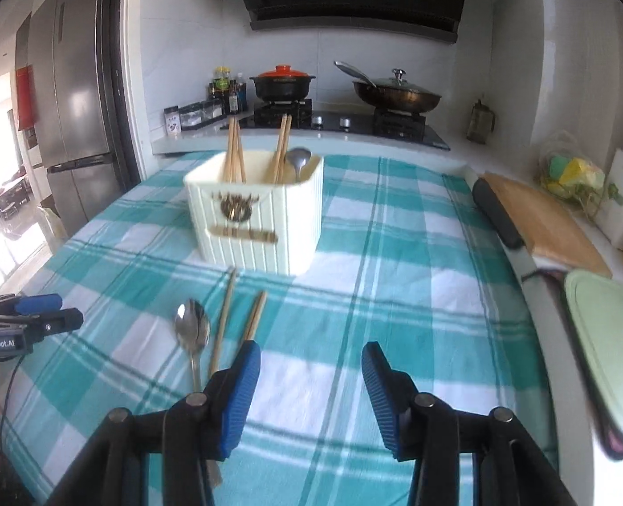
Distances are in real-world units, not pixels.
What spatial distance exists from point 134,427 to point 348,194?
52.8 cm

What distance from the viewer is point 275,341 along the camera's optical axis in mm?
270

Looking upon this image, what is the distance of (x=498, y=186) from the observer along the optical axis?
0.46 meters

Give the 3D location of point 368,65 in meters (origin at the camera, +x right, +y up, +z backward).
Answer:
(0.248, 0.840, -0.989)

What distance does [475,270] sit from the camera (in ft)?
1.18

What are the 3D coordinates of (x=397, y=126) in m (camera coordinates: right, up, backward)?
(0.290, 0.436, -0.831)

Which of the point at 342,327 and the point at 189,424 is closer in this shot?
the point at 189,424

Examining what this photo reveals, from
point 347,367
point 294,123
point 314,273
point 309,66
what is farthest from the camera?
point 309,66

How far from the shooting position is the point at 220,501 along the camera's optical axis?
0.450 ft

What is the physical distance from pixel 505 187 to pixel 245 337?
0.56 metres

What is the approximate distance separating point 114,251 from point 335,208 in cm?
40.8

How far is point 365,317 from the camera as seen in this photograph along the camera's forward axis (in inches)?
11.71

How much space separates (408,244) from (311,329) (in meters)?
0.21

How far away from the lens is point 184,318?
26.5 cm

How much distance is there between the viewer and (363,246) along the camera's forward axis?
1.310 feet

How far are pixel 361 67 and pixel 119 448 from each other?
1.33 metres

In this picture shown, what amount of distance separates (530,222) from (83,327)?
68.4 centimetres

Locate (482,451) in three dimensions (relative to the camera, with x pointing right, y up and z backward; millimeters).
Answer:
(53, -59, -54)

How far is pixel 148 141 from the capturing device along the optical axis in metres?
0.79

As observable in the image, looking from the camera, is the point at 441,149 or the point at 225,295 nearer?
the point at 225,295

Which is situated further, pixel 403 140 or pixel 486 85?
pixel 486 85

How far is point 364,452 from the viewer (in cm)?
17.8

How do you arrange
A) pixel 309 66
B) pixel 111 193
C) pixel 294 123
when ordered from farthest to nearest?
pixel 309 66 → pixel 111 193 → pixel 294 123
